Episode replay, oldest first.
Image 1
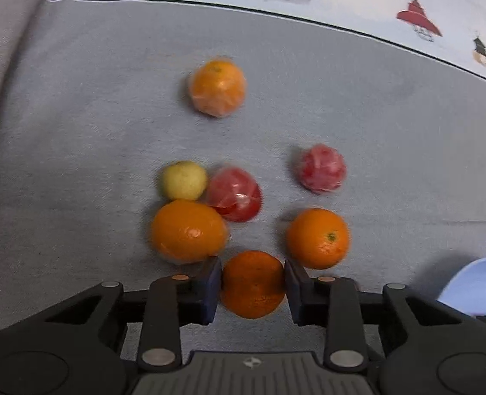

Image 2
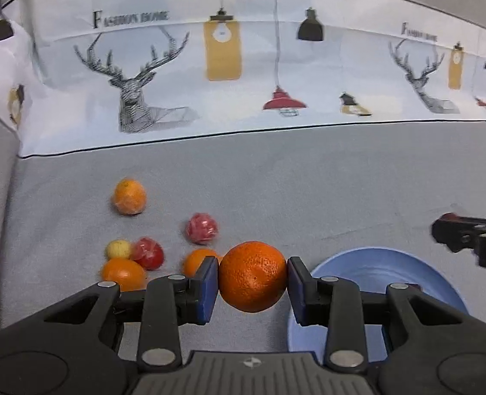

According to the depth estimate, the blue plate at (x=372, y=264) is 31.2 cm from the camera.
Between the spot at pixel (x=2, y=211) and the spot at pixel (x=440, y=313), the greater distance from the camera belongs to the spot at pixel (x=2, y=211).
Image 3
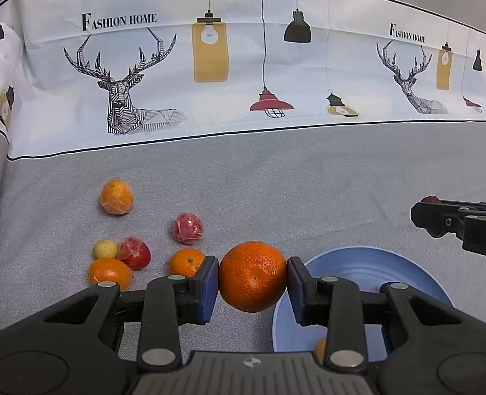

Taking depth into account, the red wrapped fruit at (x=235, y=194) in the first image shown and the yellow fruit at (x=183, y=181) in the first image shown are 3.0 cm apart.
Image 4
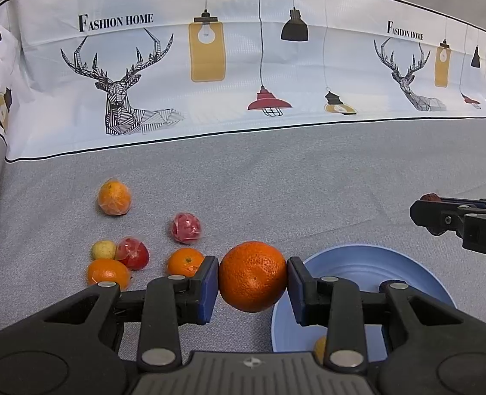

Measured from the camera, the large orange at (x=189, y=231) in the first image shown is 16.5 cm away.
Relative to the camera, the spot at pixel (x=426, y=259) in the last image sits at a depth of 33.9 cm.
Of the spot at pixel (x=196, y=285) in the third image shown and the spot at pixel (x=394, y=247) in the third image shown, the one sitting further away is the spot at pixel (x=394, y=247) in the third image shown.
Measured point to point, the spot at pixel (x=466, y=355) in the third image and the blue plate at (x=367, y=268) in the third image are 28.3 cm apart.
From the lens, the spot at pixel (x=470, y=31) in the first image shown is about 34.9 cm away.
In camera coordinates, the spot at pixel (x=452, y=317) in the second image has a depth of 6.8 cm.
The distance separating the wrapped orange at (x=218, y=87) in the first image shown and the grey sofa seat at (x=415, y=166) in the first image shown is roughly 17.7 cm.
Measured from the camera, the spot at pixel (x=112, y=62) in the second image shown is 47.0 cm away.
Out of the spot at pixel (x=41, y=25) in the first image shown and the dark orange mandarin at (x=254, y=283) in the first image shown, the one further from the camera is the spot at pixel (x=41, y=25) in the first image shown.
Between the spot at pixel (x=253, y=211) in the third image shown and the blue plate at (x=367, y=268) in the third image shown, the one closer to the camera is the blue plate at (x=367, y=268) in the third image shown.
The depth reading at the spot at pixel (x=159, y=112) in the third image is 49.2 cm.
